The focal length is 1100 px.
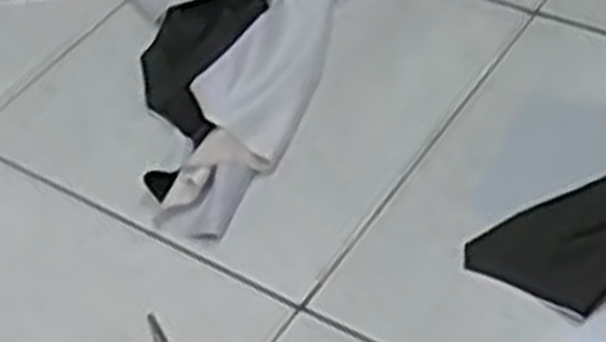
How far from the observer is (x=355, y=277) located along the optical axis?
33.47 inches

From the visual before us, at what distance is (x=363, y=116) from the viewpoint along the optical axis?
100.3cm

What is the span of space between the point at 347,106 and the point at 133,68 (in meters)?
0.217

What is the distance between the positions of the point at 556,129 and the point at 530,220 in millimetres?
119

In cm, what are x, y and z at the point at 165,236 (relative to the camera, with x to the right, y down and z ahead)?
(-11.3, 5.4, 91.8)

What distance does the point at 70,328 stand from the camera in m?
0.862

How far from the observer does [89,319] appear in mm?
863

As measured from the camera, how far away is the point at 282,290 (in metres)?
0.868

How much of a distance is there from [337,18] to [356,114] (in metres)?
0.122

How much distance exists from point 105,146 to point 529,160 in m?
0.375

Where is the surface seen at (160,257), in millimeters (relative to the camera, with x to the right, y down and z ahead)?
(-114, 69, 896)

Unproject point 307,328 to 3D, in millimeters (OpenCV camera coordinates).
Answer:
(4, 117, 835)

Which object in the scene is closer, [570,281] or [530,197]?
[570,281]

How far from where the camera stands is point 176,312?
2.810 feet

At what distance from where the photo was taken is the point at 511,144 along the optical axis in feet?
3.062

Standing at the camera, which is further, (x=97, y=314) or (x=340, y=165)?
(x=340, y=165)

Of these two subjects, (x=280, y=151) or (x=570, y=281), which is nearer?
(x=570, y=281)

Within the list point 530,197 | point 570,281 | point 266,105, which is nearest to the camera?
point 570,281

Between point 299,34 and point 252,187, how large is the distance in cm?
19.3

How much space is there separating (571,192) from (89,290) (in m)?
0.397

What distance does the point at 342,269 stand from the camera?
2.817 ft

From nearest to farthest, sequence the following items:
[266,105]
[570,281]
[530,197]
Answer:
[570,281] → [530,197] → [266,105]

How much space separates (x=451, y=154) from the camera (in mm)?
932
